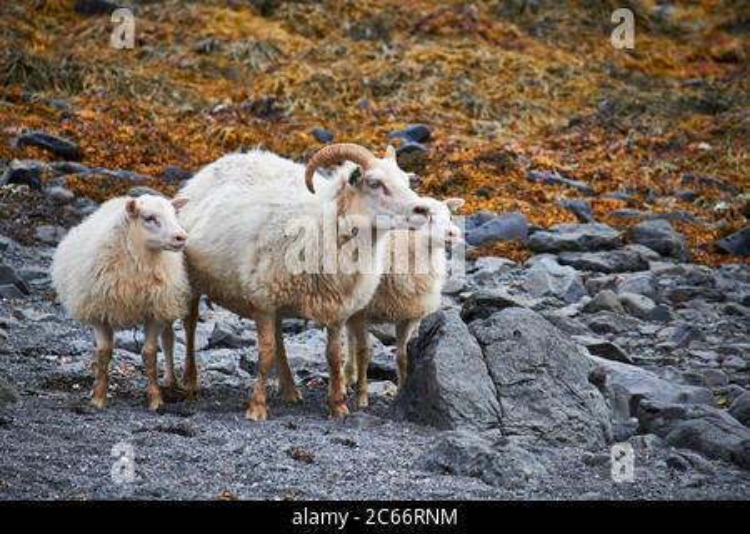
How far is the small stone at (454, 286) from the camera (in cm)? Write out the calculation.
Endpoints: (443, 286), (466, 286)
Real span ~ 30.2 cm
Span in the image = 466 - 443 = 23 px
Focal length ~ 1090 px
Depth = focal length * real span / span in the image = 1090 * 30.2 / 23 = 1431.2 cm
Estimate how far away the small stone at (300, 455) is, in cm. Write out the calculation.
Endpoints: (286, 451), (314, 459)
Real span ~ 20.1 cm
Span in the image = sqrt((314 - 286)**2 + (459 - 451)**2) = 29 px
Depth = focal length * real span / span in the image = 1090 * 20.1 / 29 = 755.5 cm
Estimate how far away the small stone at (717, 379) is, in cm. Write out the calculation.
Endpoints: (703, 378), (728, 378)
Real span ~ 25.6 cm
Span in the image = 728 - 703 = 25 px
Depth = focal length * real span / span in the image = 1090 * 25.6 / 25 = 1116.2 cm
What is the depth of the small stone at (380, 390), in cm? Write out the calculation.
Endpoints: (367, 389), (397, 389)
Real span ~ 28.8 cm
Span in the image = 397 - 367 = 30 px
Depth = focal length * real span / span in the image = 1090 * 28.8 / 30 = 1046.4 cm
